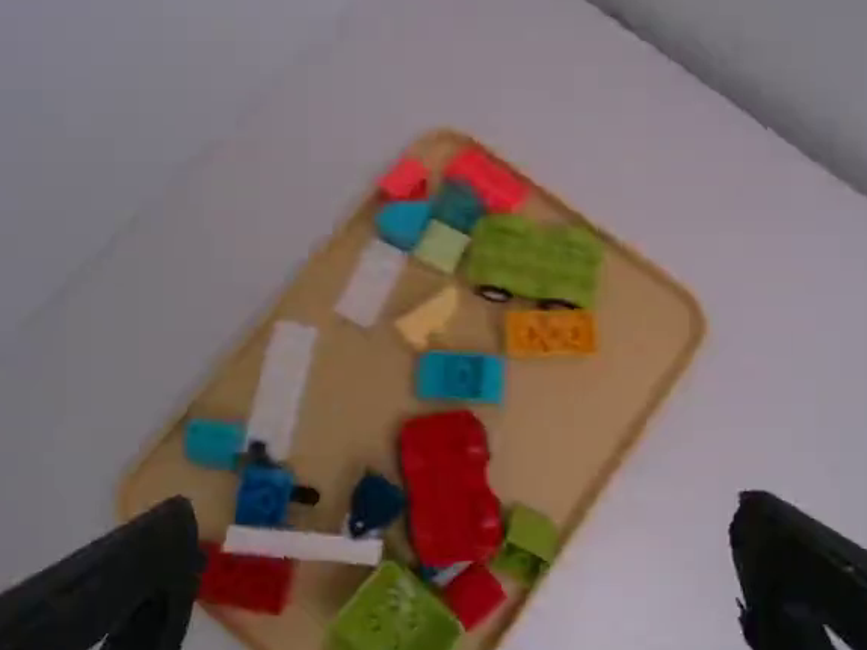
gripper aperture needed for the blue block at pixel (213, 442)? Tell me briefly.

Just about 3.8 cm.

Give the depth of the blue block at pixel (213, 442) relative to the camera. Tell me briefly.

39.1 cm.

